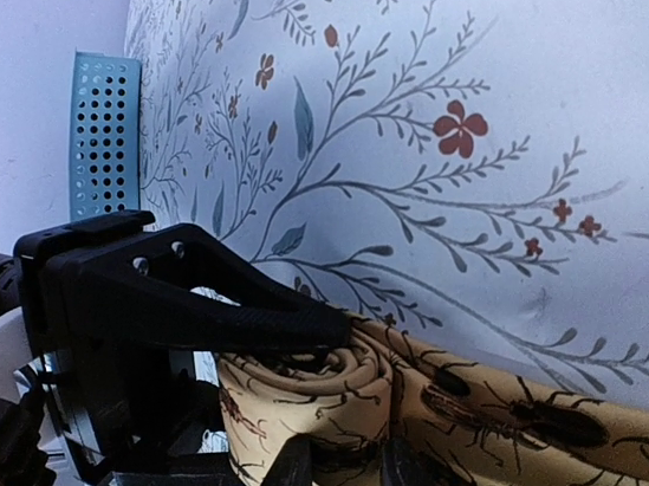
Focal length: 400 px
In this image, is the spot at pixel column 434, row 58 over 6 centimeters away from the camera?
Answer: yes
